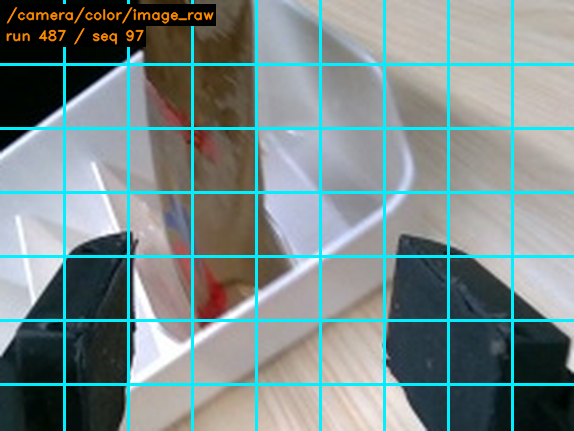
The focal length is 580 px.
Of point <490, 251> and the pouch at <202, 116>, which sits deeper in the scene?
The more distant is point <490, 251>.
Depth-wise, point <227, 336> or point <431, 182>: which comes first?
Going with point <227, 336>.
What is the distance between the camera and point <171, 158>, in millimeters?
Maybe 232 millimetres.
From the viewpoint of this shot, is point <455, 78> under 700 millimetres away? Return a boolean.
true
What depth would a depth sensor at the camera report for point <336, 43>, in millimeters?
Roughly 230 millimetres from the viewpoint.
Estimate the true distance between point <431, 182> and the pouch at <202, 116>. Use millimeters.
Best guess: 127 millimetres.
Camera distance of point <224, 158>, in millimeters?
About 211 millimetres from the camera.
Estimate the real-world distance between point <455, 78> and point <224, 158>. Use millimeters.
About 165 millimetres apart.
